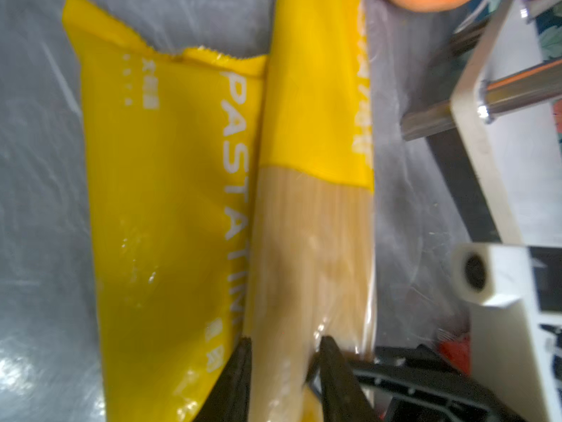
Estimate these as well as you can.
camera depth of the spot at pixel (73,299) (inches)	4.0
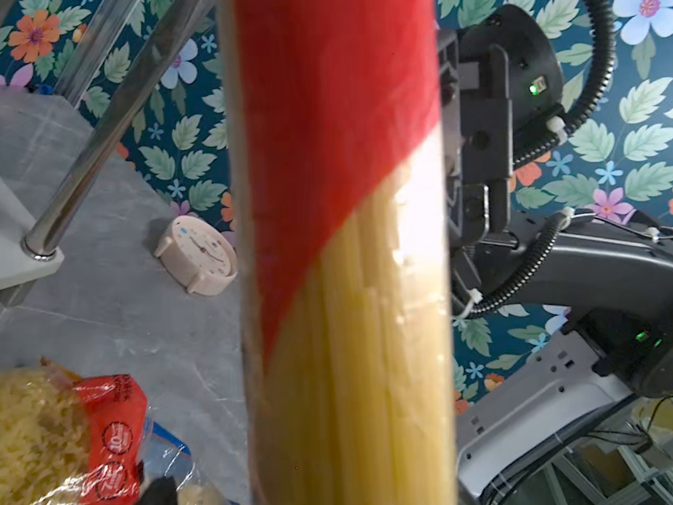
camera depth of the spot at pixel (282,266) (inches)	2.5
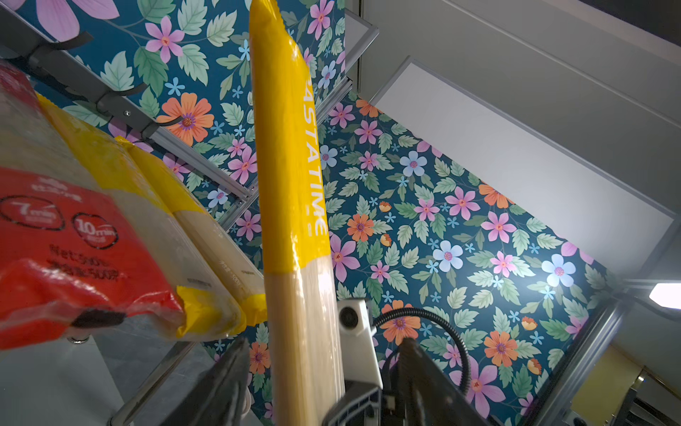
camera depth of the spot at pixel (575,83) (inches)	51.6
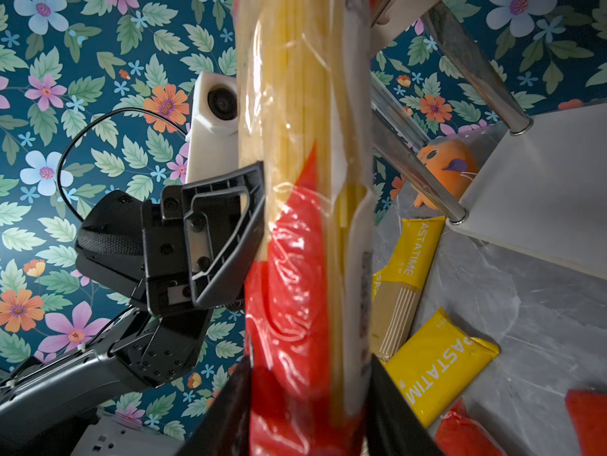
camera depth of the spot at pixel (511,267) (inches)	14.0
